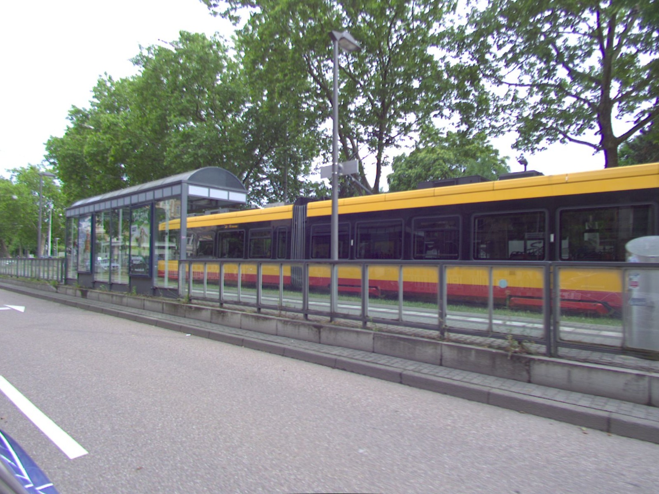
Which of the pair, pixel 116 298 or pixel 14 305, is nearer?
pixel 116 298

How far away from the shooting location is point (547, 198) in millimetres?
9450

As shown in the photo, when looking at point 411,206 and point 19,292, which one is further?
point 19,292

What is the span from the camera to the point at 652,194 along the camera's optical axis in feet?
26.8

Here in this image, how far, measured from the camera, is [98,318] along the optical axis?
9431mm

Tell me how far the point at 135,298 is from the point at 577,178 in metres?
10.9

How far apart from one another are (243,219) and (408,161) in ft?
118

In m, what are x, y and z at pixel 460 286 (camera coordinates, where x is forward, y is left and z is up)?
(10.86, -3.49, -1.03)

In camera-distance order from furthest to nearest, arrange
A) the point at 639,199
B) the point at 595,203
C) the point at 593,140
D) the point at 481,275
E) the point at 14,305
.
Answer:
the point at 593,140 → the point at 14,305 → the point at 481,275 → the point at 595,203 → the point at 639,199

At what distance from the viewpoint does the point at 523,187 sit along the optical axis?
9.86 m

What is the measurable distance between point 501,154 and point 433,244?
1618 inches

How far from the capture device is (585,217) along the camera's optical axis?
11.0 meters

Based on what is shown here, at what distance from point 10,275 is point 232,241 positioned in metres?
10.5

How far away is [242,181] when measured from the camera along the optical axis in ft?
35.5

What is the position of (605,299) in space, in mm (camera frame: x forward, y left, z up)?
(8655, -5881, -1099)

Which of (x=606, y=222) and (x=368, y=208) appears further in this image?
(x=368, y=208)

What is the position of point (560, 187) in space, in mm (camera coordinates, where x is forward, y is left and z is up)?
(9301, -5299, 1322)

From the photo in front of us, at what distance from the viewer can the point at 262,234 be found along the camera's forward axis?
20.3m

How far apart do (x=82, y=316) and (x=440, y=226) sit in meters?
9.30

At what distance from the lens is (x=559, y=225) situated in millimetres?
9249

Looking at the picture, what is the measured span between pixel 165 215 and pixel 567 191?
938 centimetres

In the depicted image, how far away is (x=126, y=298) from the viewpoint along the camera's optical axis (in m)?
10.9

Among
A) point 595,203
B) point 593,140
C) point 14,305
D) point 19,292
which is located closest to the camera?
point 595,203
